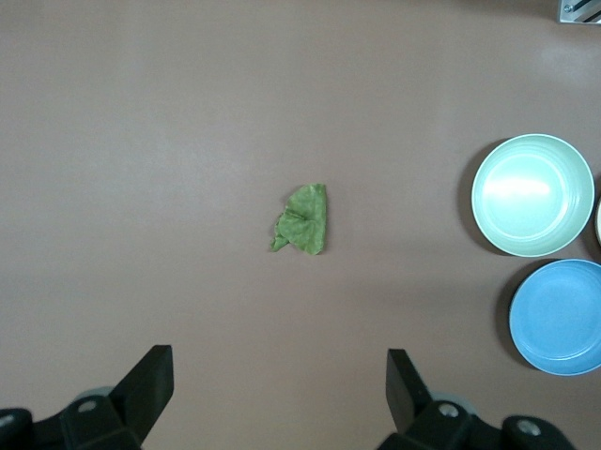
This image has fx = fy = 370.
the green lettuce span across	8 cm
the mint plate at column 533, row 194 z-depth	60 cm
the blue plate at column 562, row 318 camera range	61 cm
